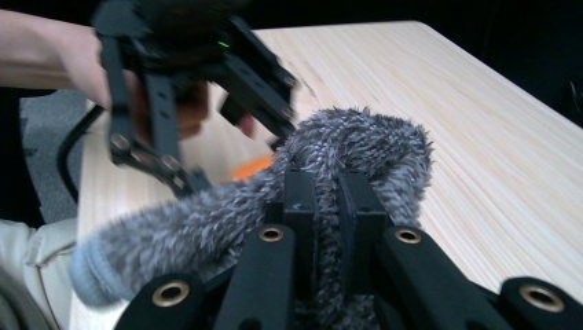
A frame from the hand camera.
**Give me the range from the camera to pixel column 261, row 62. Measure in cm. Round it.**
The distance between the lens and pixel column 261, row 62 is 19 cm.

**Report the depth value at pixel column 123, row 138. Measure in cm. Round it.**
The camera sees pixel column 123, row 138 at a depth of 13 cm.

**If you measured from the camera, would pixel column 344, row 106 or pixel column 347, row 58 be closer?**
Between pixel column 344, row 106 and pixel column 347, row 58, the lens is nearest to pixel column 344, row 106.

